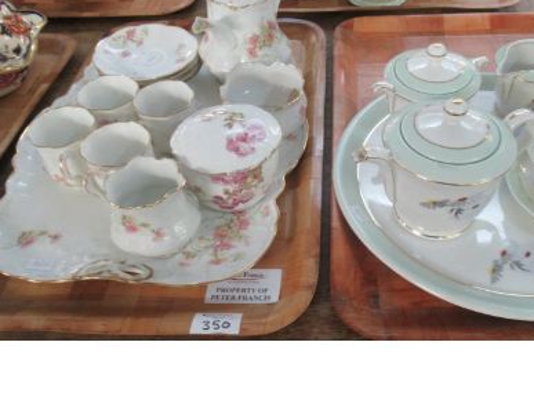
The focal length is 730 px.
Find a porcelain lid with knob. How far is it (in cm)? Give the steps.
Position in the image: (450, 142)
Endpoints: (384, 131), (516, 153)
Size in pixels = sqrt((516 - 384)**2 + (153 - 131)**2) = 134 px
Real size ~ 12.3 cm
Distance from the camera = focal length * real size / size in pixels = 730 * 12.3 / 134 = 67.0 cm
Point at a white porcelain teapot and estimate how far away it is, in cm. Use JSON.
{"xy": [242, 22], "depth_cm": 83.7}
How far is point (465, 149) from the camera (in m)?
0.658
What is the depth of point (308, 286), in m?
0.694
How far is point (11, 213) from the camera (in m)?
0.749
